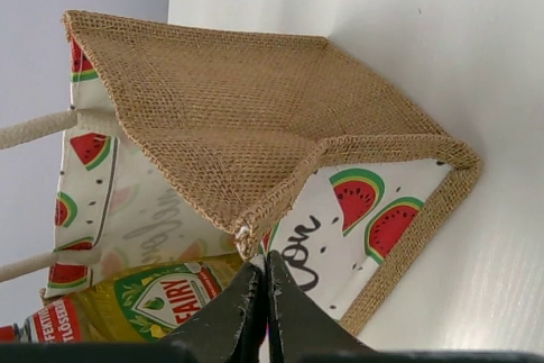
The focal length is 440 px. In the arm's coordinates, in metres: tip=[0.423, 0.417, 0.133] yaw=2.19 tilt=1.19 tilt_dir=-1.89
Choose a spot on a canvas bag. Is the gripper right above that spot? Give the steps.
Canvas bag: at (254, 125)
Spot straight below the gripper: (461, 236)
Error right in the image ≈ -0.028 m
Error up in the image ≈ 0.048 m
Image right, in the arm's axes = (cos(yaw), sin(yaw)) = (cos(2.19), sin(2.19)) = (-0.580, 0.814)
Image up, in the arm's axes = (-sin(yaw), cos(yaw)) = (-0.814, -0.580)
Move = error right × image right + error up × image up = -0.028 × (-0.580, 0.814) + 0.048 × (-0.814, -0.580) = (-0.023, -0.051) m
Goal = tip + move = (0.423, 0.417) + (-0.023, -0.051) = (0.400, 0.366) m
Length of the move = √((-0.023)² + (-0.051)²) = 0.056 m
Lined up (within 0.02 m)? 0.056 ≥ 0.02, so no
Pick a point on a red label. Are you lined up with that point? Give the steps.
Red label: at (56, 325)
Spot straight below the gripper: (461, 236)
Error right in the image ≈ -0.155 m
Error up in the image ≈ -0.059 m
Image right, in the arm's axes = (cos(yaw), sin(yaw)) = (cos(2.19), sin(2.19)) = (-0.580, 0.814)
Image up, in the arm's axes = (-sin(yaw), cos(yaw)) = (-0.814, -0.580)
Move = error right × image right + error up × image up = -0.155 × (-0.580, 0.814) + (-0.059) × (-0.814, -0.580) = (0.138, -0.092) m
Goal = tip + move = (0.423, 0.417) + (0.138, -0.092) = (0.561, 0.325) m
Length of the move = √(0.138² + (-0.092)²) = 0.166 m
Lined up (within 0.02 m)? 0.166 ≥ 0.02, so no
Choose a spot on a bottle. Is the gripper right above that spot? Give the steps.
Bottle: at (141, 302)
Spot straight below the gripper: (461, 236)
Error right in the image ≈ -0.169 m
Error up in the image ≈ -0.056 m
Image right, in the arm's axes = (cos(yaw), sin(yaw)) = (cos(2.19), sin(2.19)) = (-0.580, 0.814)
Image up, in the arm's axes = (-sin(yaw), cos(yaw)) = (-0.814, -0.580)
Move = error right × image right + error up × image up = -0.169 × (-0.580, 0.814) + (-0.056) × (-0.814, -0.580) = (0.144, -0.105) m
Goal = tip + move = (0.423, 0.417) + (0.144, -0.105) = (0.567, 0.312) m
Length of the move = √(0.144² + (-0.105)²) = 0.178 m
Lined up (within 0.02 m)? 0.178 ≥ 0.02, so no
